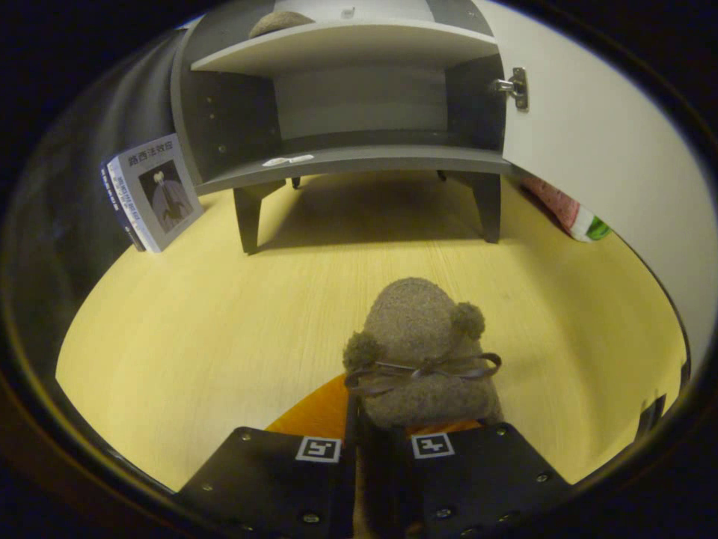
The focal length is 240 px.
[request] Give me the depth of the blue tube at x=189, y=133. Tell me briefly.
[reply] I'd need a view that shows the blue tube, and this one doesn't.
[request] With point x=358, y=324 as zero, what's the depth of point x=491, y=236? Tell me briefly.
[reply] Something like 0.07 meters.
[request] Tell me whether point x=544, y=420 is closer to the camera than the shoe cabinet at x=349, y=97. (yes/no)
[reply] Yes.
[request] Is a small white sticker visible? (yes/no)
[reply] Yes.
